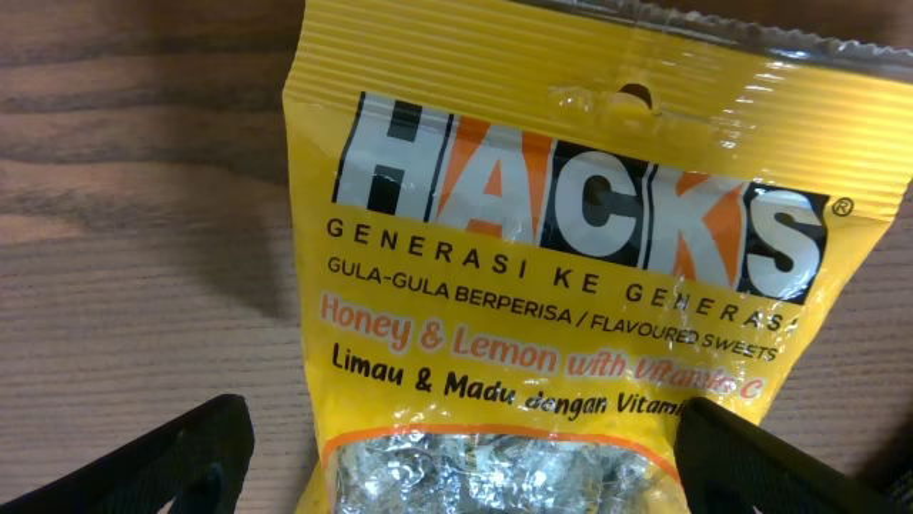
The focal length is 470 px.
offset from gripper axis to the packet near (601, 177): Right: 0.02 metres / up: 0.05 metres.
